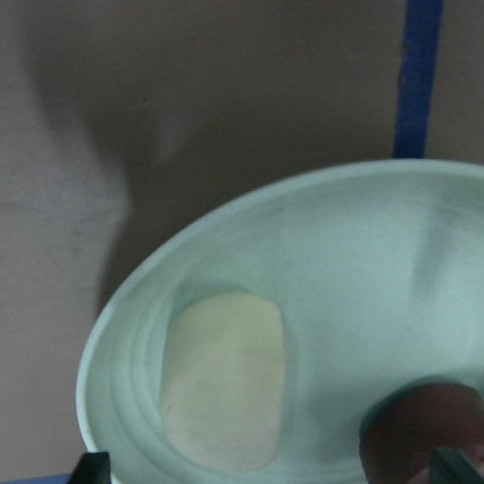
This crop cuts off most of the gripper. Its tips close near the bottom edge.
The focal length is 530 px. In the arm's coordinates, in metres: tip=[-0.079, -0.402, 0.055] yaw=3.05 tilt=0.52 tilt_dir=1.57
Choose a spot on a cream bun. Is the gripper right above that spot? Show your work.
Cream bun: at (225, 381)
Going straight down, the gripper lands at: (260, 419)
Gap right in the image ≈ -0.011 m
Gap up in the image ≈ 0.016 m
Image right, in the arm's axes = (cos(yaw), sin(yaw)) = (cos(3.05), sin(3.05)) = (-0.996, 0.091)
Image up, in the arm's axes = (-sin(yaw), cos(yaw)) = (-0.091, -0.996)
Move = gap right × image right + gap up × image up = -0.011 × (-0.996, 0.091) + 0.016 × (-0.091, -0.996) = (0.009, -0.017) m
Target = tip + move = (-0.079, -0.402) + (0.009, -0.017) = (-0.070, -0.419) m
Length of the move = √(0.009² + (-0.017)²) = 0.019 m
Lined up (within 0.02 m)? 0.019 < 0.02, so yes
